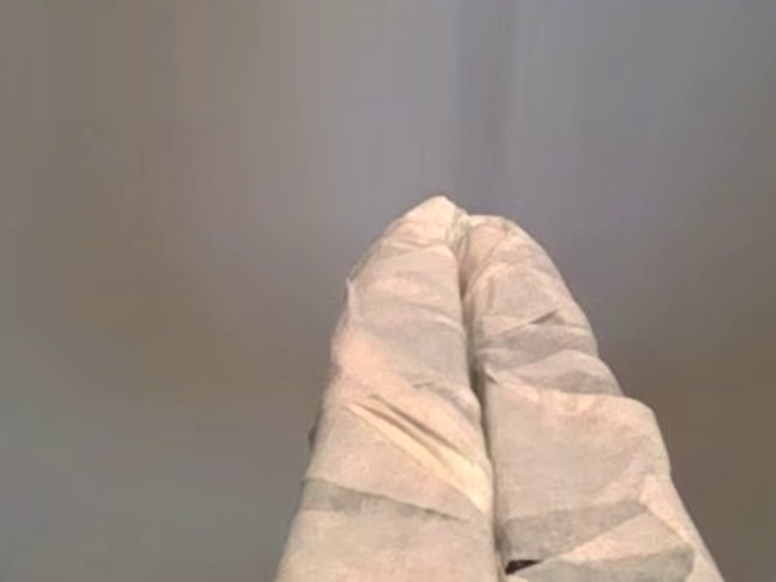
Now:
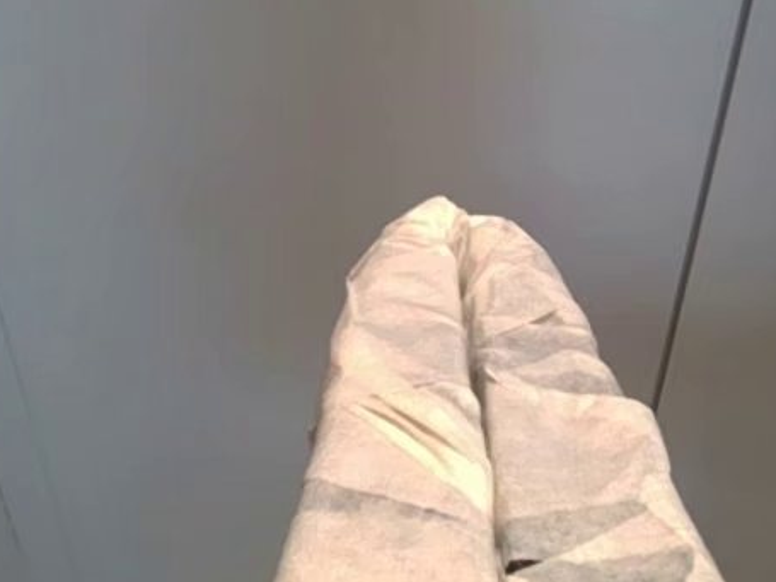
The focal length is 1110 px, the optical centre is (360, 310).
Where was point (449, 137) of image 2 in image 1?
[191, 222]
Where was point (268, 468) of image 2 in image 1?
[56, 580]
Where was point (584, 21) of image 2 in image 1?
[319, 88]
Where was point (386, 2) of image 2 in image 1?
[98, 81]
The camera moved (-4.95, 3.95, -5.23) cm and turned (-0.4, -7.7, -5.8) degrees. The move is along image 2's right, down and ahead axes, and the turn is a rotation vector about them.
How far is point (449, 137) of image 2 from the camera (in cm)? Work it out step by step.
Same point in image 1: (191, 222)
Lens distortion: small
Without the rotation = (191, 222) rotated by (0.4, 7.7, 5.8) degrees = (351, 206)
Shift in x = 351 - 449 = -98 px
Pixels from centre = 351 - 360 = -9 px
Depth = (focal length · move right - pixels from centre · move ahead) / shift = (1110 · (-4.95) - (-9) · (-5.23)) / (-98) = (-5494.5 - 47.07) / (-98) = -5541.57 / (-98) = 56.5 cm
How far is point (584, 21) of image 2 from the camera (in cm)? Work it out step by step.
Same point in image 1: (319, 88)
Lens distortion: small
Without the rotation = (319, 88) rotated by (0.4, 7.7, 5.8) degrees = (492, 83)
Shift in x = 492 - 584 = -92 px
Pixels from centre = 492 - 360 = 132 px
Depth = (focal length · move right - pixels from centre · move ahead) / shift = (1110 · (-4.95) - 132 · (-5.23)) / (-92) = (-5494.5 - (-690.36)) / (-92) = -4804.14 / (-92) = 52.2 cm
